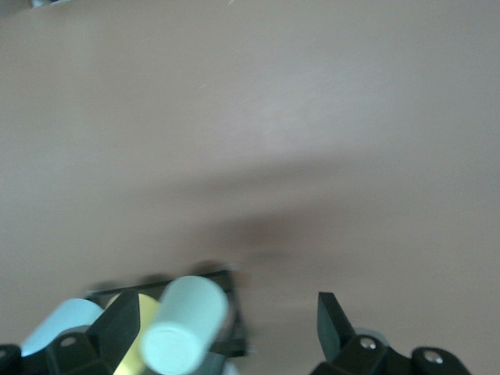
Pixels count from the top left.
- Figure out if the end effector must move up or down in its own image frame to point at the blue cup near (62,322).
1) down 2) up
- 1
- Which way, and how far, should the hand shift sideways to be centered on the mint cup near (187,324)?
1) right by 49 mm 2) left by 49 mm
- 2
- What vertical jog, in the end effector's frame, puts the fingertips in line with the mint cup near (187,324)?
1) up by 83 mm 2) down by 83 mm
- 2
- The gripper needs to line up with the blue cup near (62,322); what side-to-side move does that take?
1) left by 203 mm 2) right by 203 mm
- 1
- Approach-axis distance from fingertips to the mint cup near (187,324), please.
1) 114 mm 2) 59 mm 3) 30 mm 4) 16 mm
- 1
